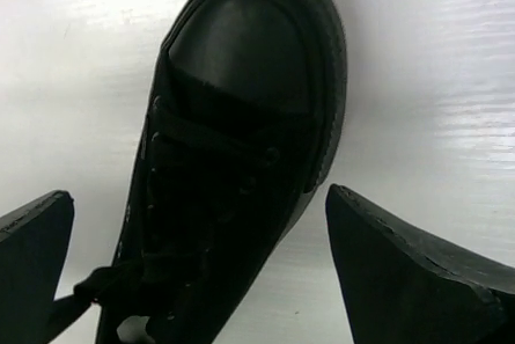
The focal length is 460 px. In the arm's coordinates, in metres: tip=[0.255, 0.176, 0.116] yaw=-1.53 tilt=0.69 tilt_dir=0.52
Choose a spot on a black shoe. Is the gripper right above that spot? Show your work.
Black shoe: at (243, 122)
Where the gripper would land: (240, 158)
Error right in the image ≈ 0.002 m
Error up in the image ≈ 0.015 m
Image right, in the arm's axes = (cos(yaw), sin(yaw)) = (cos(-1.53), sin(-1.53)) = (0.041, -0.999)
Image up, in the arm's axes = (-sin(yaw), cos(yaw)) = (0.999, 0.041)
Move = error right × image right + error up × image up = 0.002 × (0.041, -0.999) + 0.015 × (0.999, 0.041) = (0.015, -0.001) m
Goal = tip + move = (0.255, 0.176) + (0.015, -0.001) = (0.270, 0.175) m
Length of the move = √(0.015² + (-0.001)²) = 0.015 m
Lined up (within 0.02 m)? 0.015 < 0.02, so yes
